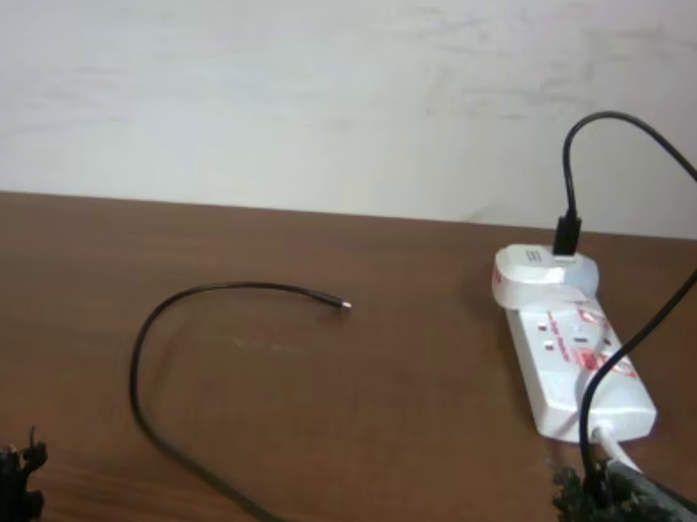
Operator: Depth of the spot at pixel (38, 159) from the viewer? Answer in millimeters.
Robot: Approximately 665mm.
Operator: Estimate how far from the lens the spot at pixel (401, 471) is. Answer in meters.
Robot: Its depth is about 0.328m.
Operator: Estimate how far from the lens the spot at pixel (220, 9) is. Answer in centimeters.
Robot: Around 56.6cm.
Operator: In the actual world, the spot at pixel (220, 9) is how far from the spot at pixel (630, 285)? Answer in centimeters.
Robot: Straight line: 46.2cm.
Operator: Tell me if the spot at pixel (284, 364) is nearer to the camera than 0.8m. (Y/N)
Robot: Y.
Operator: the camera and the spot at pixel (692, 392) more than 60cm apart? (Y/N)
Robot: N.
